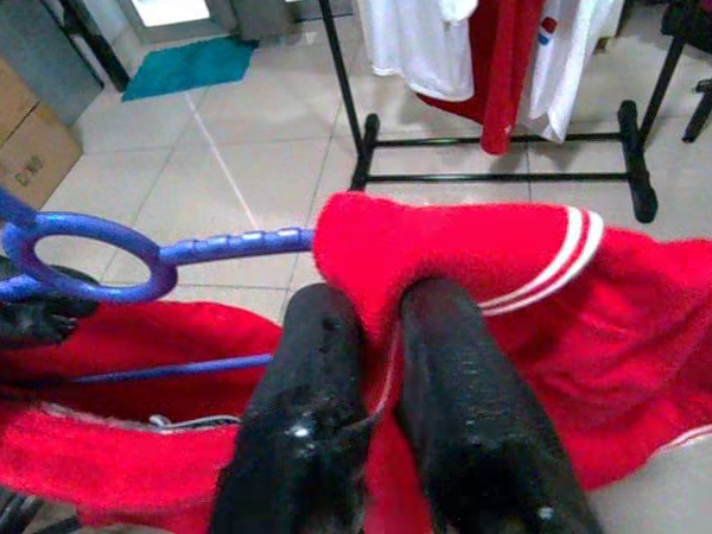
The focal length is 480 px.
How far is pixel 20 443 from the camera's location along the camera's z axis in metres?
0.171

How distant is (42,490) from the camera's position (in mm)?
164

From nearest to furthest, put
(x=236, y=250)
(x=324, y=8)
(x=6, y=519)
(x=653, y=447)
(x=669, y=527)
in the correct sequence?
1. (x=236, y=250)
2. (x=653, y=447)
3. (x=6, y=519)
4. (x=669, y=527)
5. (x=324, y=8)

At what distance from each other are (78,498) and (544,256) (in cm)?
16.8

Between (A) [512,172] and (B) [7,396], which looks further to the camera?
(A) [512,172]

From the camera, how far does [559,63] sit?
33.65 inches

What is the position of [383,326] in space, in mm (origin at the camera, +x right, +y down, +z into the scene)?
(5, 10, 79)

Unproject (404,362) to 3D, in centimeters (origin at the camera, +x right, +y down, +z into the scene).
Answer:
(0.8, 1.5, 7.5)

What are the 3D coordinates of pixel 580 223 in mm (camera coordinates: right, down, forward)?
(49, -10, 104)

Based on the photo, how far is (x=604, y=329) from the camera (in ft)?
0.411

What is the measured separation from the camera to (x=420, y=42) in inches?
35.41

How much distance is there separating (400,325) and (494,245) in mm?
29

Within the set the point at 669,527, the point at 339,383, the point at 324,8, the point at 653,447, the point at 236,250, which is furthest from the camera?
the point at 324,8

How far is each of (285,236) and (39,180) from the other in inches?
67.71

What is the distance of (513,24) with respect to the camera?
2.536 feet

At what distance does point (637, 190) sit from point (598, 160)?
0.432 ft

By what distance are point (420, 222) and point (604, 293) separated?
0.200 ft

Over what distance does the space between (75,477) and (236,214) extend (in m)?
1.124

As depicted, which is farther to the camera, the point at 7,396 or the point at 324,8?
the point at 324,8

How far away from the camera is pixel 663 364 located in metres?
0.132

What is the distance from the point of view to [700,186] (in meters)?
1.010

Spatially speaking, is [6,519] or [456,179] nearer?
[6,519]

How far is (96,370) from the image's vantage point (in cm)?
20.7
